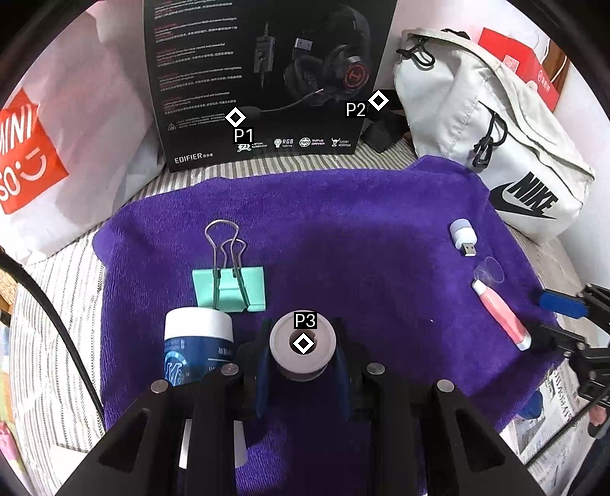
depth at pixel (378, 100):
10 inches.
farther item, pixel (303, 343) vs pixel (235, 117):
Pixel (235, 117).
